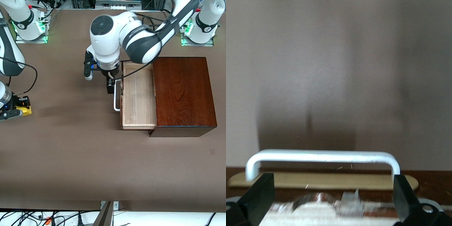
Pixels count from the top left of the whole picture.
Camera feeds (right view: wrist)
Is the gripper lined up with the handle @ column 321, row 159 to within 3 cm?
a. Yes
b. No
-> a. Yes
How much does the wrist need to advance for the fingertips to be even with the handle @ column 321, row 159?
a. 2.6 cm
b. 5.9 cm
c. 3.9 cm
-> b. 5.9 cm
